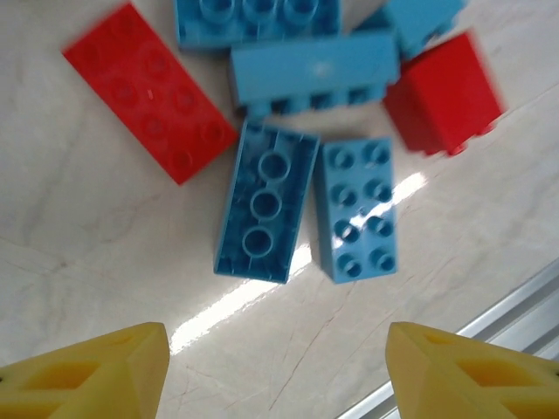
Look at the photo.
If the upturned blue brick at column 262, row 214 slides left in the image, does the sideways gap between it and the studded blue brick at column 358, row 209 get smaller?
no

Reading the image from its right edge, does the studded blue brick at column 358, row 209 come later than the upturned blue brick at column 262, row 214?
no

